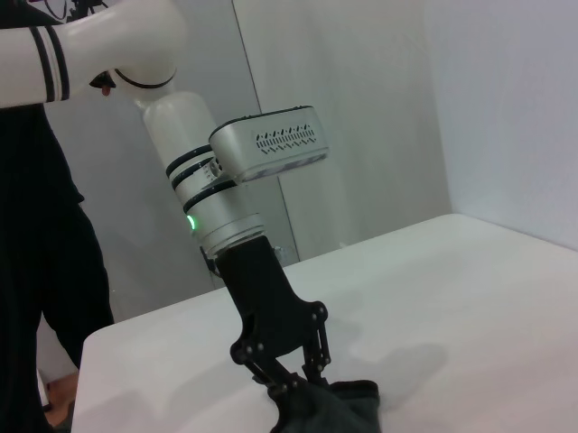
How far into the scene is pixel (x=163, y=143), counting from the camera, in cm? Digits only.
45.6
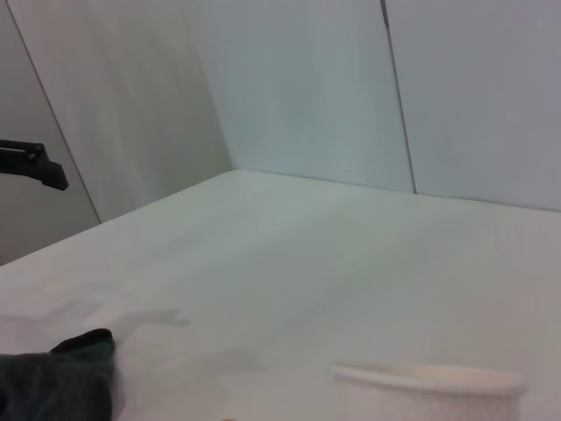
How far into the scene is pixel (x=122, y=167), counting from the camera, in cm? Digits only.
160.3
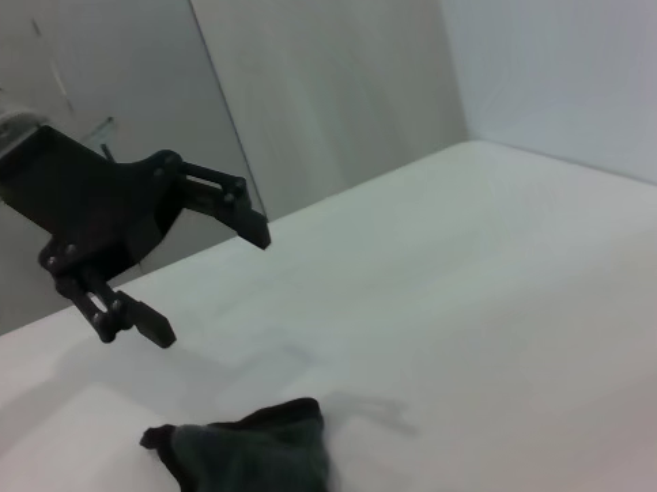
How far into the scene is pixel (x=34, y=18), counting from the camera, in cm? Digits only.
188.9
